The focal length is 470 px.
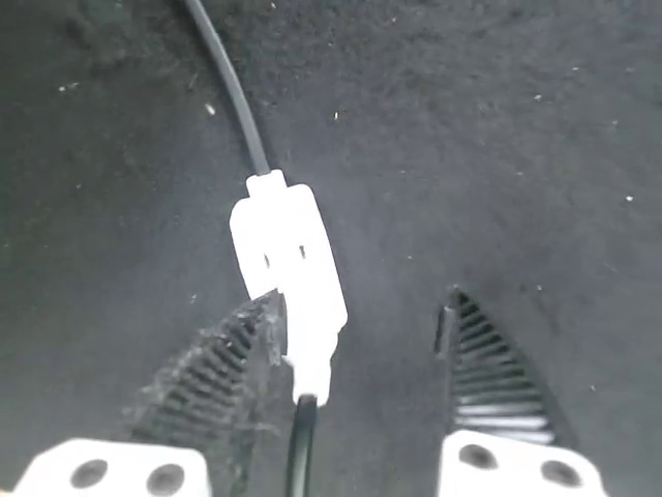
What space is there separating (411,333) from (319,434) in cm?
5.7

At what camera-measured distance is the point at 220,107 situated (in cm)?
14.8

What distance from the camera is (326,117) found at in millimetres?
153

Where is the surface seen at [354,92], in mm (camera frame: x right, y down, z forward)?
(9, -48, 151)

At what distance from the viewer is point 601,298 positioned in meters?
0.186

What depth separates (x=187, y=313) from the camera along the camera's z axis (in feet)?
0.561

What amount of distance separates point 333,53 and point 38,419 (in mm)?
172

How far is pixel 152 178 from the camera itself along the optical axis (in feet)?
0.505

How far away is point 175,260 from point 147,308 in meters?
0.021

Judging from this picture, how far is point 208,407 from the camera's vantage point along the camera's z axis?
0.291 ft

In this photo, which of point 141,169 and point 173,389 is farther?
point 141,169

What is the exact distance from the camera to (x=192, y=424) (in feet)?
0.278

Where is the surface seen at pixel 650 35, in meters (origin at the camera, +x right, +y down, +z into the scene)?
(0.108, -0.068, 0.155)

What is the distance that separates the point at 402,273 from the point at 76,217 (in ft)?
0.375

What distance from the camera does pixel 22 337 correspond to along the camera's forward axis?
6.60 inches

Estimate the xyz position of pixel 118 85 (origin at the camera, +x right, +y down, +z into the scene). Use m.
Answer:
(-0.063, -0.048, 0.143)

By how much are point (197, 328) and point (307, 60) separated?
0.101 metres

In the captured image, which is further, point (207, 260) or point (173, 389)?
point (207, 260)

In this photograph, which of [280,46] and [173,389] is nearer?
[173,389]

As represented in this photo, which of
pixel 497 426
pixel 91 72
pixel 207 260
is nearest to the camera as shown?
pixel 497 426

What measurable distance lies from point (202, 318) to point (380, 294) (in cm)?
6.6

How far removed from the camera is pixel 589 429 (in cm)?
20.8

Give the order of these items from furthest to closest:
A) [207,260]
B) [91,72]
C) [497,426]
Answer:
[207,260] > [91,72] > [497,426]
